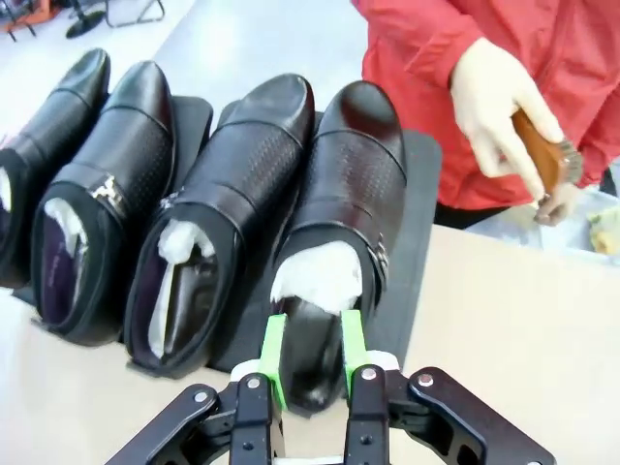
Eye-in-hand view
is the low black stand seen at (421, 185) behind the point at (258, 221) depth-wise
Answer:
yes
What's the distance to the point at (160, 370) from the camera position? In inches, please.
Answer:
8.3 inches
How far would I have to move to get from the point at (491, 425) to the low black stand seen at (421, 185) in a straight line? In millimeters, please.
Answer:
257 millimeters
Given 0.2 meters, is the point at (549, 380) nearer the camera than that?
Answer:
no
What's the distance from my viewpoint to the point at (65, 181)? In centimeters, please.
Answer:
22.1 centimeters
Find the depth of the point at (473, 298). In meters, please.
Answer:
0.378 meters
